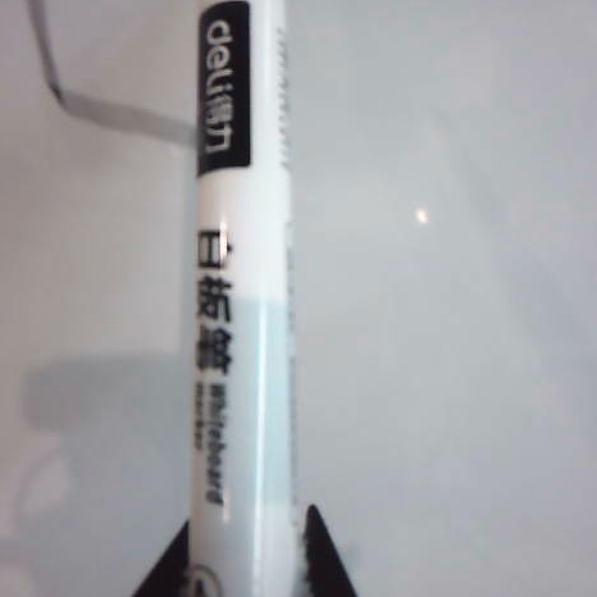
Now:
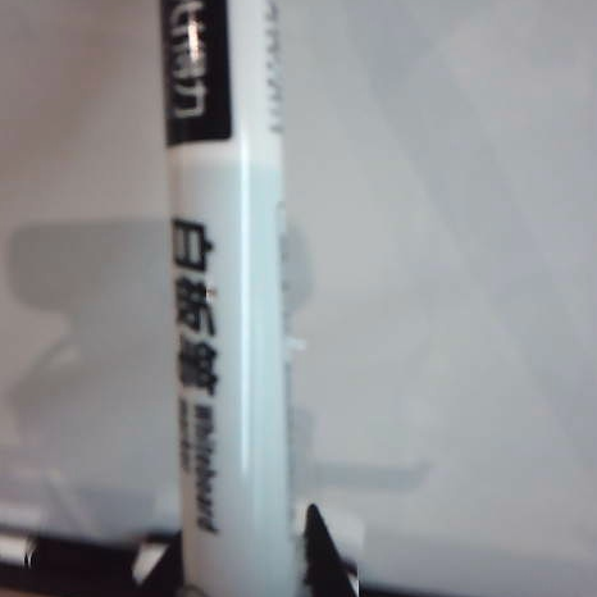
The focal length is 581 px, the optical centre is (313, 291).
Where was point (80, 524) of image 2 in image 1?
out of view
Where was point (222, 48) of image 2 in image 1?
moved
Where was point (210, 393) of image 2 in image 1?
moved
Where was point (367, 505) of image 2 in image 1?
out of view
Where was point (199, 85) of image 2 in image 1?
moved
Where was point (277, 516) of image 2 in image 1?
moved
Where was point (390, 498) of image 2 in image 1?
out of view
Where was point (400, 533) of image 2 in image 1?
out of view
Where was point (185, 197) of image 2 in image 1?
moved
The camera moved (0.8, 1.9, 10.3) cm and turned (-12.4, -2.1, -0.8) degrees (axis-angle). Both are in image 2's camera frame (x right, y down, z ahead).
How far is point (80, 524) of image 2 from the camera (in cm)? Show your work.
Same point in image 1: out of view, so can't triangulate
Depth ~ 35.2 cm
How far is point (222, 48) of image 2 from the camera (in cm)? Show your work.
Same point in image 1: it moved, so can't triangulate
Depth ~ 7.8 cm
